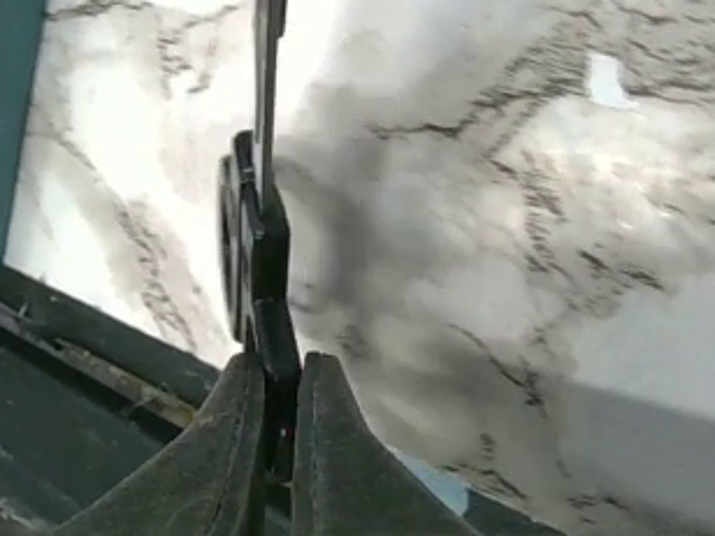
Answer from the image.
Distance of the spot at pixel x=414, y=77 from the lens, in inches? 5.8 in
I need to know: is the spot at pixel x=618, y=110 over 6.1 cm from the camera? Yes
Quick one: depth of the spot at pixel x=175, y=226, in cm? 20.5 cm
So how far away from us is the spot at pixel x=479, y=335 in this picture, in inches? 5.9 in
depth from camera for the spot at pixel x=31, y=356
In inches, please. 11.5 in
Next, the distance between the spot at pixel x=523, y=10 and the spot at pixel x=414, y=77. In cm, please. 2.3 cm
